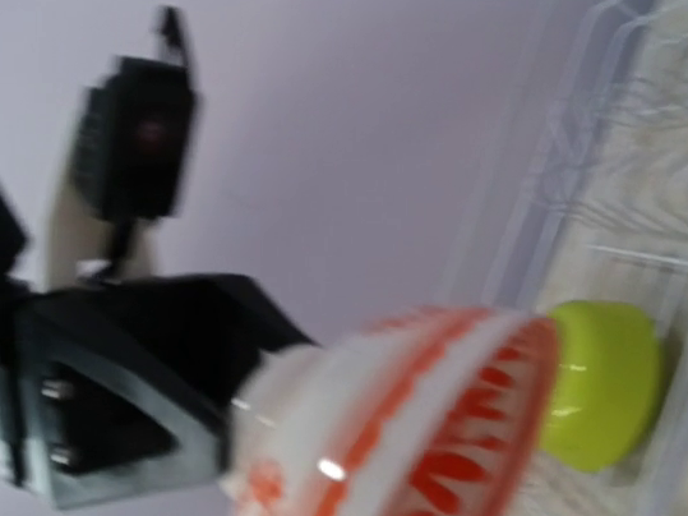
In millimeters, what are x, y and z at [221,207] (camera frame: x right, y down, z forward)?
(-112, -46, 590)

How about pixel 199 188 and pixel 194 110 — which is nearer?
pixel 194 110

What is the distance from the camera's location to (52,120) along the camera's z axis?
1.820ft

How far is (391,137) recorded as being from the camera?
59.3cm

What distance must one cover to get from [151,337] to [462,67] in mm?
454

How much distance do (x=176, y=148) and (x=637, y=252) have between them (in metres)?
0.365

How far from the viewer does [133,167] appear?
21.3cm

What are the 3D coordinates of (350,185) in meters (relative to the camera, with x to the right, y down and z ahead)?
(0.006, -0.066, 0.598)

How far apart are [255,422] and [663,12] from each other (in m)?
0.549

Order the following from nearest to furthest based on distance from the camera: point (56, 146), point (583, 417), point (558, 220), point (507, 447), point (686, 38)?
point (507, 447)
point (583, 417)
point (686, 38)
point (56, 146)
point (558, 220)

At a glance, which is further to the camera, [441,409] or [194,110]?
[194,110]

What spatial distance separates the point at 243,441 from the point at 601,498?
0.330 m

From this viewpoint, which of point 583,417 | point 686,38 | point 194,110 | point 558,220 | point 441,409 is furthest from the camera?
point 558,220

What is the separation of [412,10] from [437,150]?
0.130 meters

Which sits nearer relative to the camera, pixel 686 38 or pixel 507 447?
pixel 507 447

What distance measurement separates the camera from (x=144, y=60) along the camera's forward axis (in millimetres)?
212

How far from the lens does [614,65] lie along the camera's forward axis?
23.27 inches

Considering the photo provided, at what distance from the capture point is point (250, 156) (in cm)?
58.3

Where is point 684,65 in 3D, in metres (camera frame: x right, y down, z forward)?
(0.270, -0.153, 0.469)

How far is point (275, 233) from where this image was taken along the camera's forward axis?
60.0 cm

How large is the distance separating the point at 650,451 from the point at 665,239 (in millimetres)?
150

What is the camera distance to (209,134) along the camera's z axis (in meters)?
0.576

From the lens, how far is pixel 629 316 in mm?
374
